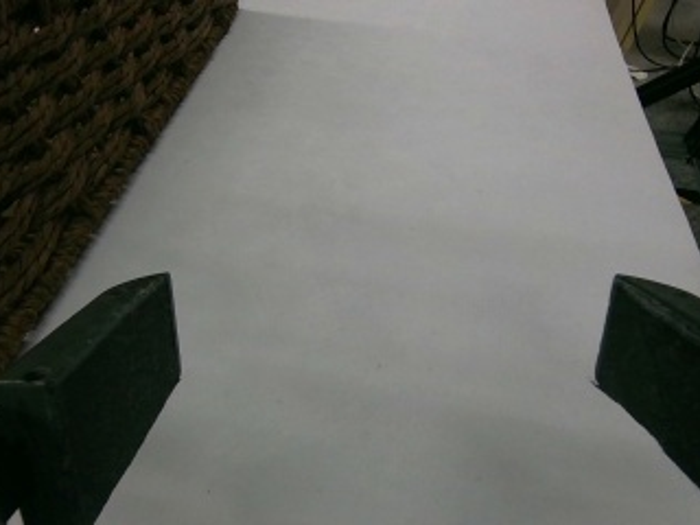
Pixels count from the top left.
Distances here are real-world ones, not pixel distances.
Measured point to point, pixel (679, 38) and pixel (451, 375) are 66.9 inches apart.
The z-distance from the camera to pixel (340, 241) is 8.1 inches.
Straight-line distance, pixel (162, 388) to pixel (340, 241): 4.9 inches.
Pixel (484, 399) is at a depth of 6.4 inches.
